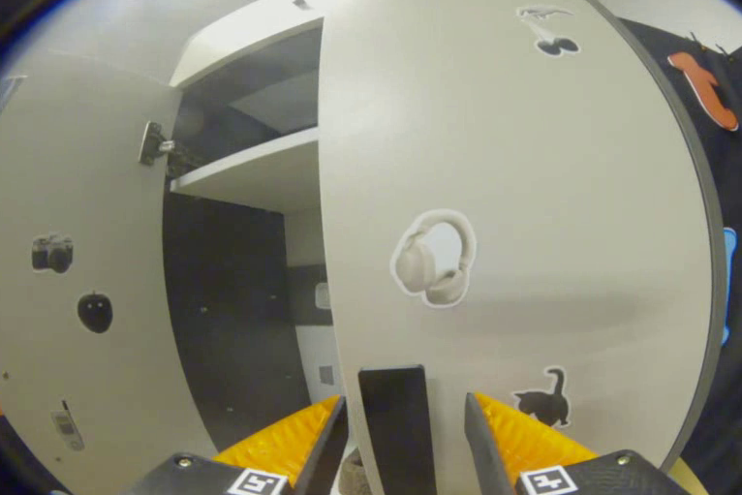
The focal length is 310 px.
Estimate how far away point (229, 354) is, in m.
0.349
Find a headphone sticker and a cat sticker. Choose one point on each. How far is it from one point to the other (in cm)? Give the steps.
Headphone sticker: at (441, 285), depth ≈ 16.9 cm
Cat sticker: at (544, 404), depth ≈ 15.9 cm
Gap in the image plane ≈ 10.5 cm
Depth gap = 16.9 − 15.9 = 1.0 cm
Distance = √(gap in the image plane² + depth gap²) = √(10.5² + 1.0²) = 10.5 cm
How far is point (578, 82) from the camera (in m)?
0.148
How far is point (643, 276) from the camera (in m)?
0.146
